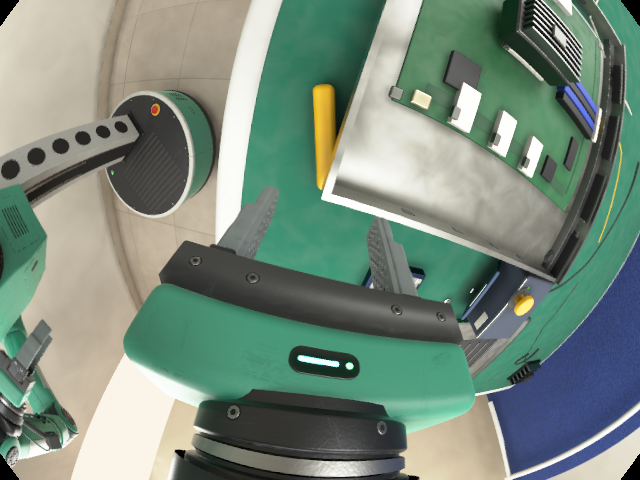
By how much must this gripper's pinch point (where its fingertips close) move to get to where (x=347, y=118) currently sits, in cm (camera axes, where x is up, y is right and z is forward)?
(9.8, 2.3, 3.7)

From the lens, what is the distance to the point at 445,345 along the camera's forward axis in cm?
6.7

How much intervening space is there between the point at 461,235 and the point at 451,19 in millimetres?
292

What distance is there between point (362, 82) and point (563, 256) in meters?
0.506

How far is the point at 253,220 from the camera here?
11.7 cm

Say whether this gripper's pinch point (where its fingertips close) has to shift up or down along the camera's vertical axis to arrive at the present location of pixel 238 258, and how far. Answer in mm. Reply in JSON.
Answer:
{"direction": "down", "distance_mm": 25}

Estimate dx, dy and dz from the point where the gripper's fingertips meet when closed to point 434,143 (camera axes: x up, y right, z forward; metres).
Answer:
(0.102, 0.140, 0.086)

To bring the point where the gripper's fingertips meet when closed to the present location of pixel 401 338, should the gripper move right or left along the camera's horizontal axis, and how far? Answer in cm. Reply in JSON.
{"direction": "right", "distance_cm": 2.4}

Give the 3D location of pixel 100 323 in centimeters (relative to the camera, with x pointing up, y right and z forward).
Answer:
(-62.3, -163.8, 109.3)

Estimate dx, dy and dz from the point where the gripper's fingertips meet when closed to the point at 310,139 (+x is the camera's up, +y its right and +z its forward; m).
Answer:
(0.114, -0.016, 0.123)

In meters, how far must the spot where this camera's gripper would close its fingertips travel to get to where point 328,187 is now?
0.079

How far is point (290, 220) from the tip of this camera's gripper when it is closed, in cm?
19.4

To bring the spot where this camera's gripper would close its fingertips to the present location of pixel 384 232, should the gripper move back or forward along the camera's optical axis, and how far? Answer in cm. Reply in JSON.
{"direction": "back", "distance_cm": 1.9}

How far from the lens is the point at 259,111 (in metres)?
0.267

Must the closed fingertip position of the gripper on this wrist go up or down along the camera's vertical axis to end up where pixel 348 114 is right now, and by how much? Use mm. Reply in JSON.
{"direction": "up", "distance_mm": 101}

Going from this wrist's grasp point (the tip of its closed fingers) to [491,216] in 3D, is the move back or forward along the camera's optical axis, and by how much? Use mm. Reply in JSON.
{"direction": "forward", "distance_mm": 127}

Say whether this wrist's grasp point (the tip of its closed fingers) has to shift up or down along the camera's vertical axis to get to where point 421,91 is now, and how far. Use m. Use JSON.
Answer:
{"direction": "up", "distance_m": 0.151}

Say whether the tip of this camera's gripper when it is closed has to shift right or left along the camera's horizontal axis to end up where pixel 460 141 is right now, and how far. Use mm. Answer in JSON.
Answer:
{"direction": "right", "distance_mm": 180}

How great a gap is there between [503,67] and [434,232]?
0.262 m

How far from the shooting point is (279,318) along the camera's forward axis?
0.207ft
